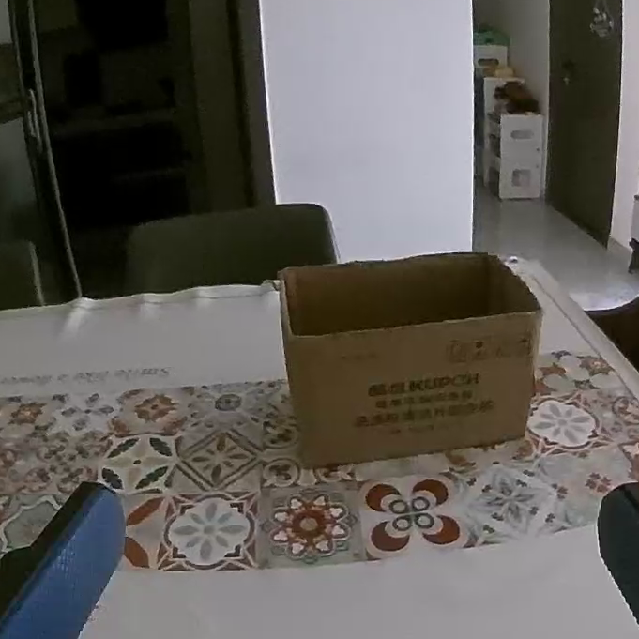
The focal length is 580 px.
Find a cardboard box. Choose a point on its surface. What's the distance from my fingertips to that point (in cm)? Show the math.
Where the fingertips would meet: at (360, 474), depth ≈ 13.1 cm
Cardboard box: at (408, 357), depth ≈ 49.4 cm
Forward = object depth - fingertip depth = 49.4 - 13.1 = 36.3 cm
Right of the fingertips ≈ 4.1 cm
Down from the fingertips ≈ -0.6 cm
Distance = √(forward² + right² + down²) = √(36.3² + 4.1² + (-0.6)²) = 36.5 cm
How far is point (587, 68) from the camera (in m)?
2.898
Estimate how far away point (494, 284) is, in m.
0.611
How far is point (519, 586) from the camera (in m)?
0.408
